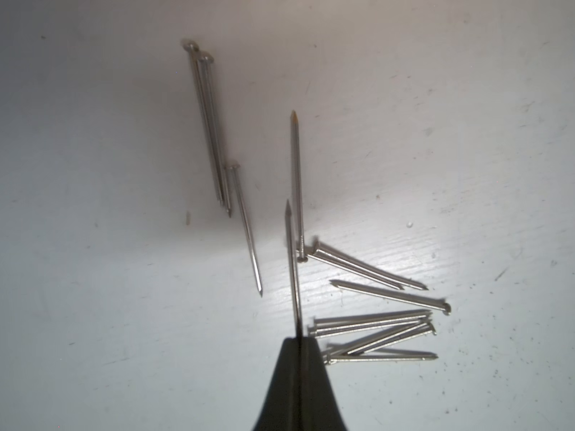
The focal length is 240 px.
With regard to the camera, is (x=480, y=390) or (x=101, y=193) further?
(x=480, y=390)

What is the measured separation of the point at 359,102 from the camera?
0.12m

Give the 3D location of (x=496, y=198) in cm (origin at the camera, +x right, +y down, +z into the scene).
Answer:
(11.8, -0.9, 12.8)

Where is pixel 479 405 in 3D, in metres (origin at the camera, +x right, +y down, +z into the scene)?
(0.137, 0.127, 0.163)

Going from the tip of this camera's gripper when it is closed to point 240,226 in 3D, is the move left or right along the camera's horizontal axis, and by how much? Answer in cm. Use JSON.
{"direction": "left", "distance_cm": 3.4}

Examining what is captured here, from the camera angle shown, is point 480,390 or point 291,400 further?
point 480,390

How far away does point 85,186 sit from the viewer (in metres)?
0.14

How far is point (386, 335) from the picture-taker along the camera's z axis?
15.2 cm

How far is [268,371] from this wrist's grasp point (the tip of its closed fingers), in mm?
85

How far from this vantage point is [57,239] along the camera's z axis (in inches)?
5.82

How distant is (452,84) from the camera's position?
0.12 metres

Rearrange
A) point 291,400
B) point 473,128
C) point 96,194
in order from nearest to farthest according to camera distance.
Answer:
point 291,400, point 473,128, point 96,194

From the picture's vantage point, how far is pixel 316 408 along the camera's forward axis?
62 mm

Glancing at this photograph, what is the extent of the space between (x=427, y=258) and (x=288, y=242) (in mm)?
84

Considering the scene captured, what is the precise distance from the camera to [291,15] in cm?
11.3

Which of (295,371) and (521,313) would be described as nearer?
(295,371)

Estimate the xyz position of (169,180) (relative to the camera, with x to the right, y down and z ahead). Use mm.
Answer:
(-63, -18, 136)

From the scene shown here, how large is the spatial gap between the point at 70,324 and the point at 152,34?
0.17 m

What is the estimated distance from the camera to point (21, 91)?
12.9 centimetres

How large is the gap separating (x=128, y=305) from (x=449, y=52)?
0.22 metres

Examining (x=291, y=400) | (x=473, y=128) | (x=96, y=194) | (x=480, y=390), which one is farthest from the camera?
(x=480, y=390)

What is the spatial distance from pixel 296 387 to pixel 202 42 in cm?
14.0

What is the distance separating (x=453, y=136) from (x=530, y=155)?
1.78 inches

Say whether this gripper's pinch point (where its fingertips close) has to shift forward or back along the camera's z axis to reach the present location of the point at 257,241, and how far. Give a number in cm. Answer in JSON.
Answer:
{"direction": "forward", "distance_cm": 4.6}

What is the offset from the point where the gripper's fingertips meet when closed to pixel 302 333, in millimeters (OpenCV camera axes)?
(2, 21, 58)

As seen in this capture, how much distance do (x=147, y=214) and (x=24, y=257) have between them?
79 millimetres

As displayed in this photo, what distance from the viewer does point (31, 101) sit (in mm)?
130
